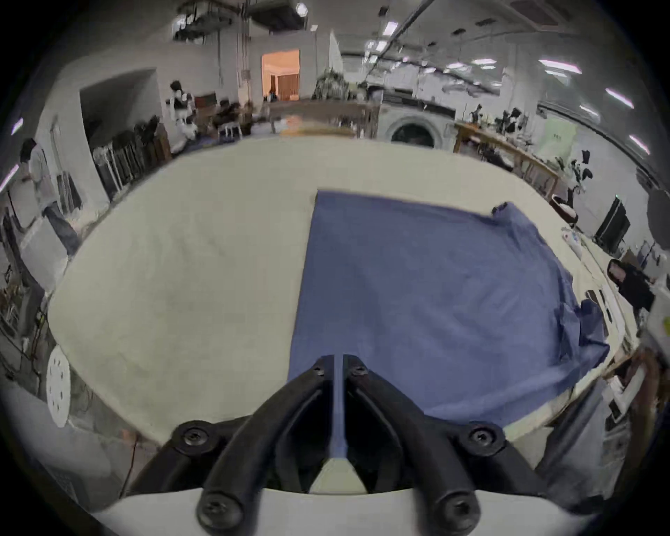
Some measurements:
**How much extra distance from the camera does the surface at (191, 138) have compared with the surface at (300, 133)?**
83.9 centimeters

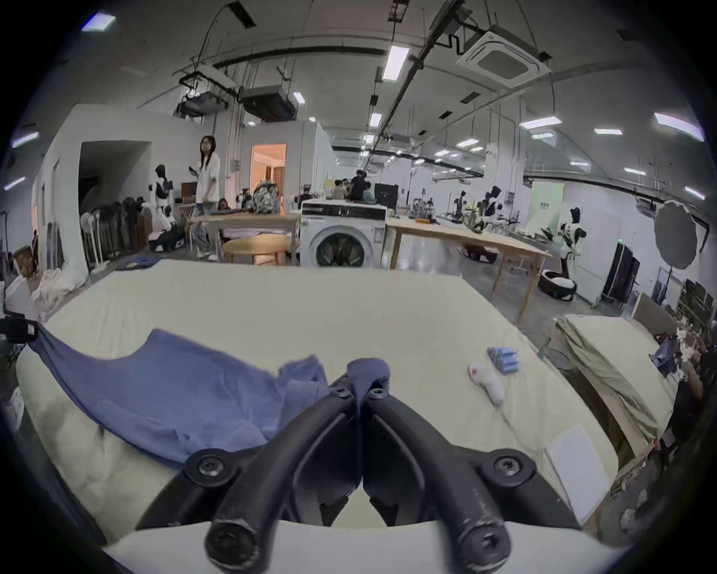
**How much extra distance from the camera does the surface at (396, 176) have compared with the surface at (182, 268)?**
648.5 centimeters

